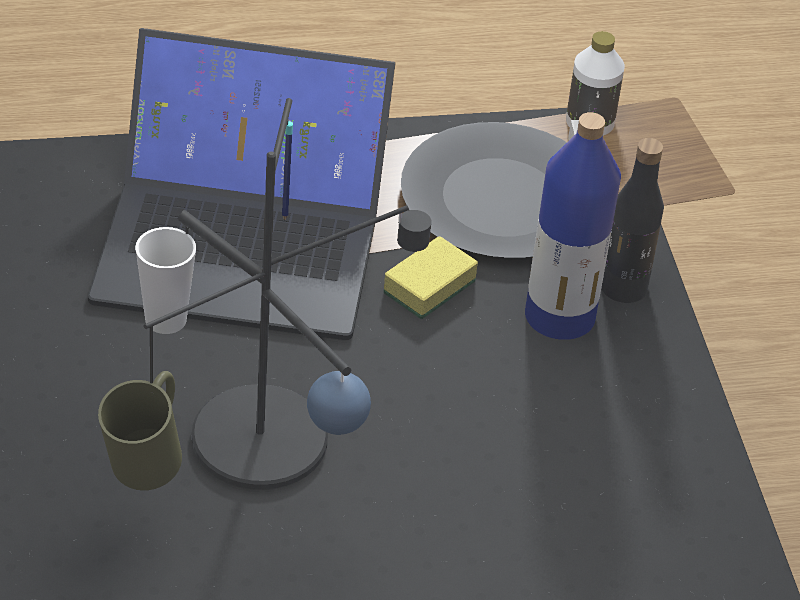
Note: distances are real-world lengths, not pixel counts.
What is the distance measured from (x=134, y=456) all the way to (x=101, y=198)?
2.044 feet

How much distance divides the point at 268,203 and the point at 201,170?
550 mm

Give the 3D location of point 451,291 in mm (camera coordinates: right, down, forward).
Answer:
(64, -10, 2875)

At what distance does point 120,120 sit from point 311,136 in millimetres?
1189

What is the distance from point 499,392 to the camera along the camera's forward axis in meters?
2.776

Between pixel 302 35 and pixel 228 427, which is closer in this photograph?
pixel 228 427

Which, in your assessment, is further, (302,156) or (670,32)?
(670,32)

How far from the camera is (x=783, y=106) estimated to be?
4.227 meters

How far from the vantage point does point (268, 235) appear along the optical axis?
8.088 ft

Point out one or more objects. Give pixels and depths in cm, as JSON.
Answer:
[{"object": "ball", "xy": [338, 403], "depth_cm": 239.6}, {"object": "sponge", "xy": [430, 277], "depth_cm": 286.1}]

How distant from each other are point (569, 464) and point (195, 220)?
0.537m

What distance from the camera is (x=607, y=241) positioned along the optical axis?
276.4cm

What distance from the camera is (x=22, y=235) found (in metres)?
2.915

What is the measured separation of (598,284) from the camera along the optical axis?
2.809 meters

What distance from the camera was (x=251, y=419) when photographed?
2.698 meters

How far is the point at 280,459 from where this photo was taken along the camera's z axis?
2656 mm

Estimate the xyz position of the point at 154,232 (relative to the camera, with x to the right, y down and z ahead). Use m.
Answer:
(-0.266, -0.073, 2.526)

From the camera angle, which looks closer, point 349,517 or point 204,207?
point 349,517
